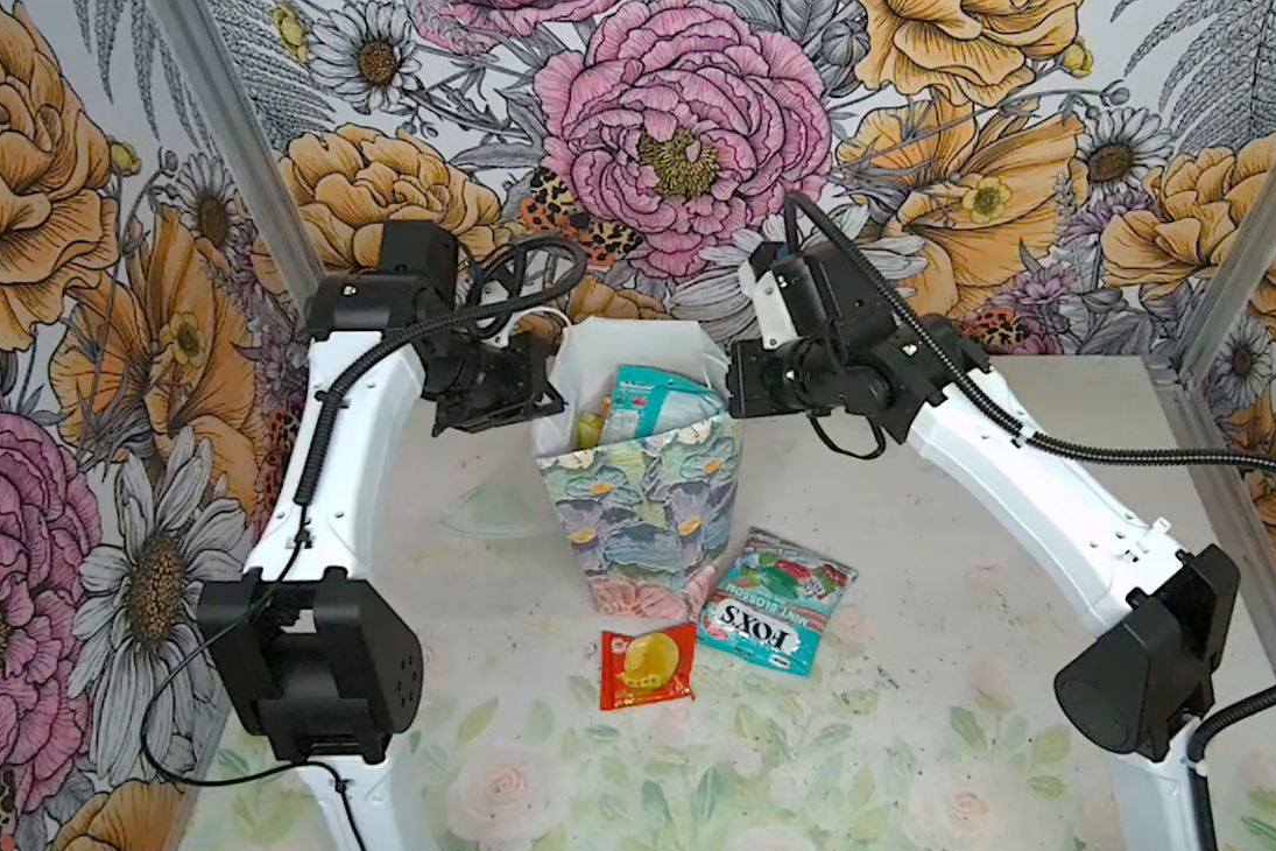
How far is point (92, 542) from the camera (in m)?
0.78
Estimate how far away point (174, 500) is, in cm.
89.6
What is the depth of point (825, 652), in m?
0.96
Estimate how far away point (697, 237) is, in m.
1.12
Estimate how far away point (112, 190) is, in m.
0.81
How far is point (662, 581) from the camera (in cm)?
92.6
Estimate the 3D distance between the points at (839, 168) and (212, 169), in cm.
69.9
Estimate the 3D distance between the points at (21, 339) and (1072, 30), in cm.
100.9
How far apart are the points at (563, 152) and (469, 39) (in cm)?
15.3
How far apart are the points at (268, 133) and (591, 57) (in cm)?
38.7
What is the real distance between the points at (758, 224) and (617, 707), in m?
0.60
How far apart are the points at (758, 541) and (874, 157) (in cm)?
46.8
